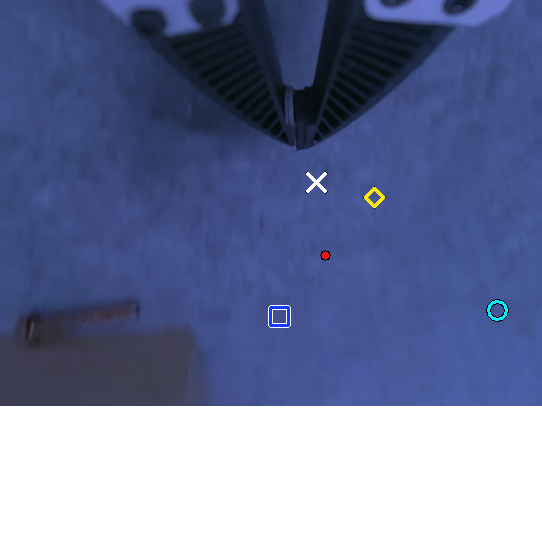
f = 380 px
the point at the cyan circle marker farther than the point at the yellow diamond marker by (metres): 0.045
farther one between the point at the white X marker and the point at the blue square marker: point at the blue square marker
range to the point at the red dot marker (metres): 0.231
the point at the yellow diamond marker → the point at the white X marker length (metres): 0.034
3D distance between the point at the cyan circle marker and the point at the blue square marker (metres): 0.146
